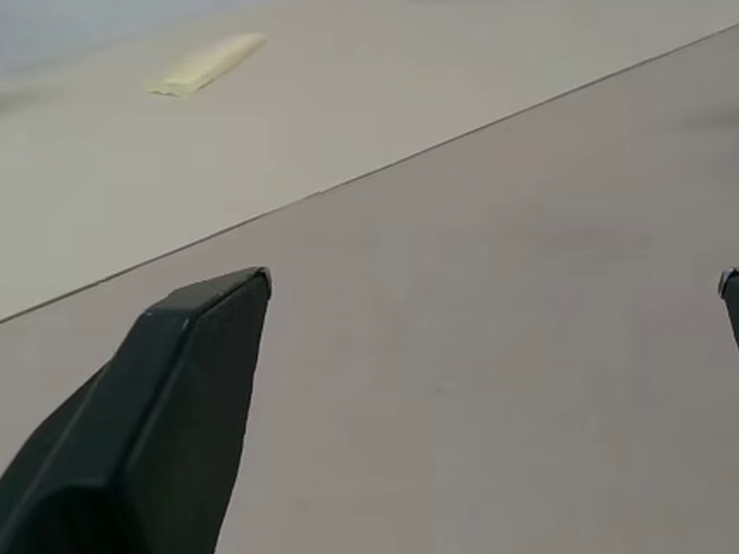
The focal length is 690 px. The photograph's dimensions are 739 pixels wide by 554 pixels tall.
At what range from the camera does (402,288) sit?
0.952ft

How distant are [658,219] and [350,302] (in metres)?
0.14

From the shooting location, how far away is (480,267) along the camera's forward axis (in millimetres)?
291

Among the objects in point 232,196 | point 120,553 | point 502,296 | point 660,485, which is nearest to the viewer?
point 120,553

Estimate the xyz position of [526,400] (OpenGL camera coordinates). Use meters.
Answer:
(0.054, -0.042, -0.231)

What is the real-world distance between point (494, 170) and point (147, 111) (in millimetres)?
299

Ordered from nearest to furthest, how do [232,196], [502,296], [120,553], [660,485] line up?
[120,553]
[660,485]
[502,296]
[232,196]

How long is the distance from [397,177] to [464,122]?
0.07 meters

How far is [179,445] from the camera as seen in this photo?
7.1 cm

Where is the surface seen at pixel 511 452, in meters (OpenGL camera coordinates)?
(0.046, -0.057, -0.218)

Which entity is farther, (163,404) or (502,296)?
(502,296)

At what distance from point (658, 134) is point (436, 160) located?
0.12 m

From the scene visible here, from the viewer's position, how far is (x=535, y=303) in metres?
0.27

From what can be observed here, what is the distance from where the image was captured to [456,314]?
271 mm

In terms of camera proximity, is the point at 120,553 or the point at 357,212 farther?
the point at 357,212

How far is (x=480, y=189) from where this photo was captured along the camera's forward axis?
341 millimetres

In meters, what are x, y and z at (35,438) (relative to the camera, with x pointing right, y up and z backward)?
(-0.032, -0.015, -0.068)

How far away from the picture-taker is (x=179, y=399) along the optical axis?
0.233ft

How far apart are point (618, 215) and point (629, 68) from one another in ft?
0.61

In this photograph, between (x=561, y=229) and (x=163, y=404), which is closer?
(x=163, y=404)

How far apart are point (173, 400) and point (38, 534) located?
0.02 meters

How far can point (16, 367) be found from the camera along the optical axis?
31.9 cm

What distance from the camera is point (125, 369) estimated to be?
72 millimetres
